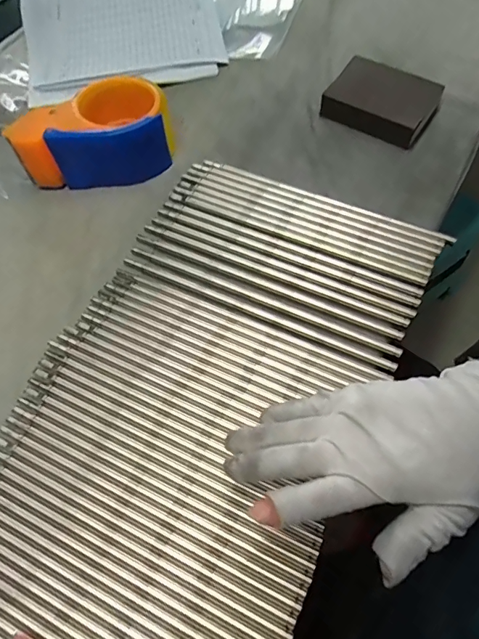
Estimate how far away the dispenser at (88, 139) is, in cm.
40.3
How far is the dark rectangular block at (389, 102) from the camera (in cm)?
42.2
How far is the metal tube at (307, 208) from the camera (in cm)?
38.6
